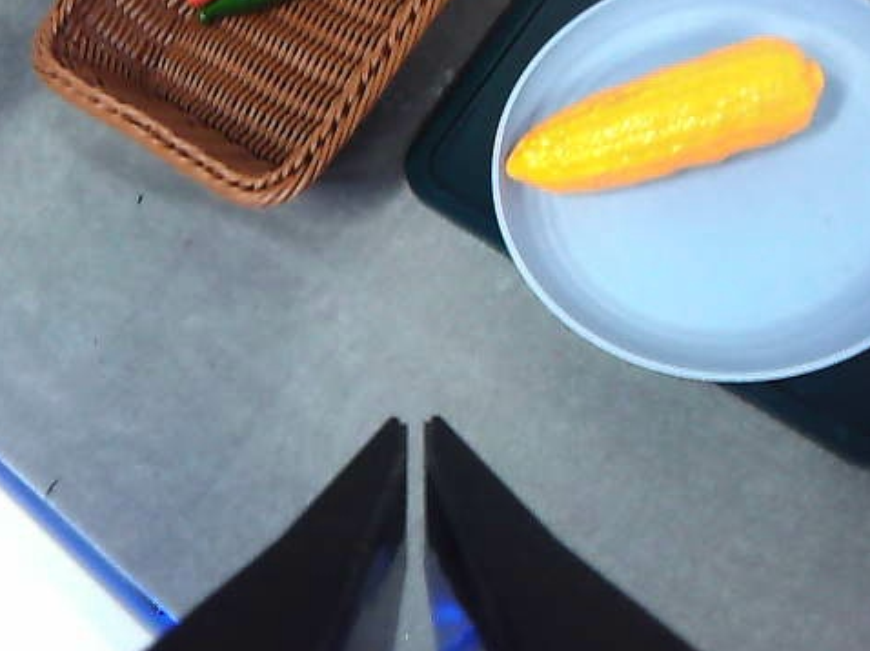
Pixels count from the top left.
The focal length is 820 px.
direction to move the orange-yellow corn to reach the flat black tray at [852, 410], left or right: right
The brown wicker basket at [270, 64], compared to the blue plate at [759, 273], appears on the left side in the image.
the on-screen vertical direction for getting the blue plate at [759, 273] to the brown wicker basket at [270, 64] is up
